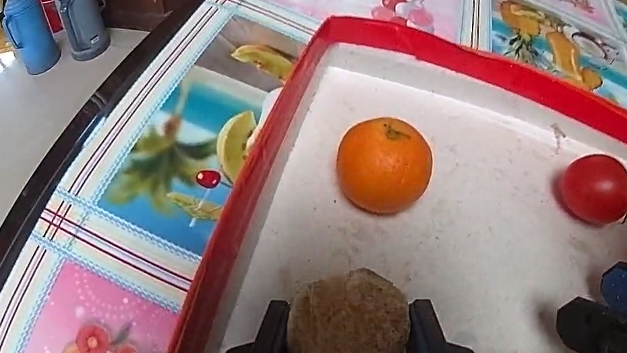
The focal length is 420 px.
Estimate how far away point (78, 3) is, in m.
1.02
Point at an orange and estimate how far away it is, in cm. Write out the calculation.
Location: (384, 163)
Edge pixels: (384, 117), (384, 215)
Size in the image = 215 − 117 = 98 px
True size ≈ 3.5 cm
Depth = focal length × true size / size in the image = 420 × 3.5 / 98 = 15.0 cm
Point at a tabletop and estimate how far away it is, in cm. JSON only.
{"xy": [138, 171], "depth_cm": 14.4}
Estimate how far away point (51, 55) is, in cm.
116.0
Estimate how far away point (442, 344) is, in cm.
9.2
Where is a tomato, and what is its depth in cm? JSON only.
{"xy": [595, 187], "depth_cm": 15.0}
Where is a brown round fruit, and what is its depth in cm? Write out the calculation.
Location: (348, 328)
Edge pixels: (287, 343), (408, 319)
Size in the image = √((408 − 287)² + (343 − 319)²) = 123 px
True size ≈ 3.1 cm
Depth = focal length × true size / size in the image = 420 × 3.1 / 123 = 10.6 cm
